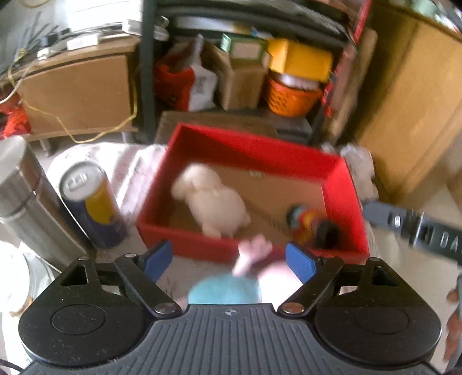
the white plush toy seen at x=215, y=204 size along longest axis:
10.1 centimeters
farther of the red box and the orange basket:
the orange basket
est. distance the orange basket seen at x=288, y=102 to the red box seen at x=191, y=143:
51.7 centimeters
